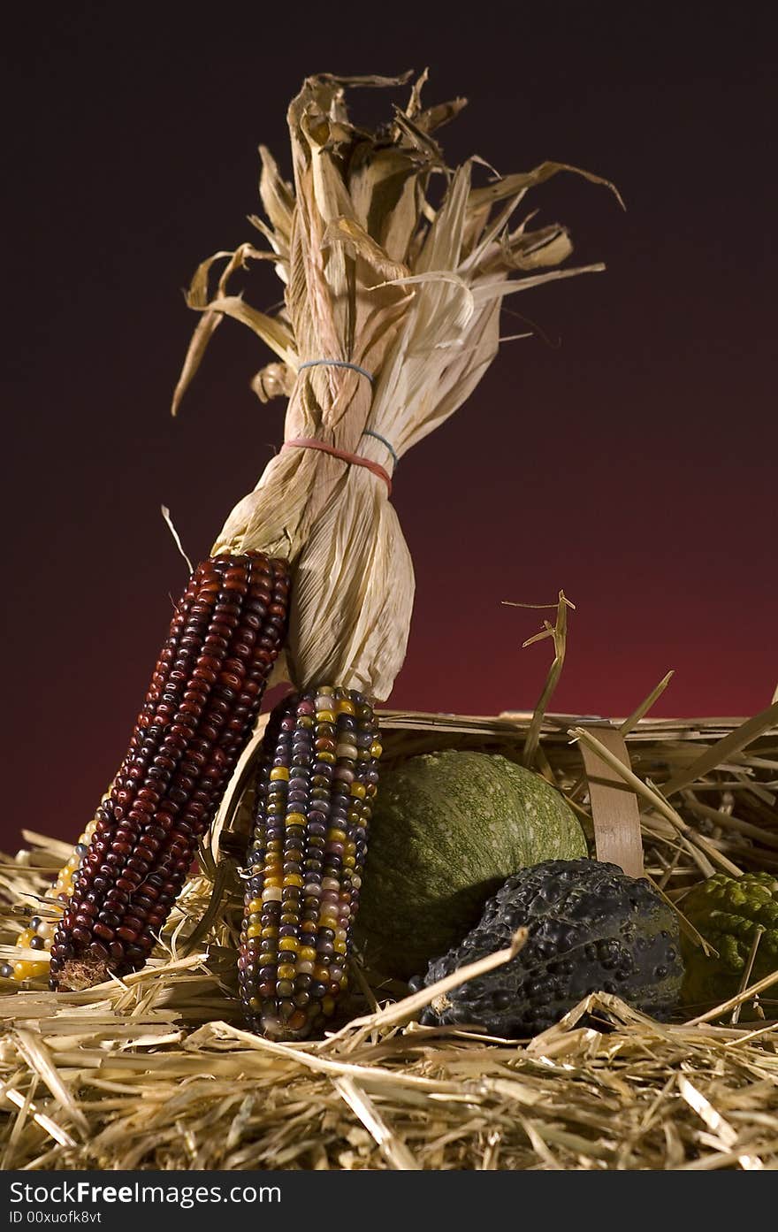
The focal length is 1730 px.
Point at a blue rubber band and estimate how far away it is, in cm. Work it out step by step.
Pixel: (336, 366)
Edges: (301, 363), (372, 373)
Apparent span = √((372 - 301)² + (373 - 363)²) = 72 px
Real span ≈ 2.8 cm
Distance from the camera = focal length × real span / apparent span = 1730 × 2.8 / 72 = 67.3 cm
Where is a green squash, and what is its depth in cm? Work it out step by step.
Pixel: (451, 852)
Edges: (360, 943), (530, 770)
Apparent span = √((530 - 360)² + (943 - 770)²) = 243 px
Real span ≈ 9.1 cm
Distance from the camera = focal length × real span / apparent span = 1730 × 9.1 / 243 = 64.8 cm
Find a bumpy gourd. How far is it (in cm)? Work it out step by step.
Pixel: (564, 949)
Edges: (411, 986), (675, 917)
Apparent span = √((675 - 411)² + (986 - 917)²) = 273 px
Real span ≈ 9.3 cm
Distance from the camera = focal length × real span / apparent span = 1730 × 9.3 / 273 = 58.9 cm
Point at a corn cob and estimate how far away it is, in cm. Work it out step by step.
Pixel: (175, 767)
Edges: (82, 984), (260, 555)
Apparent span = √((260 - 82)² + (984 - 555)²) = 464 px
Real span ≈ 17.2 cm
Distance from the camera = focal length × real span / apparent span = 1730 × 17.2 / 464 = 64.1 cm
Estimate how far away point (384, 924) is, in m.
0.649
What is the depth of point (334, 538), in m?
0.665
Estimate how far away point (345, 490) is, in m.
0.674
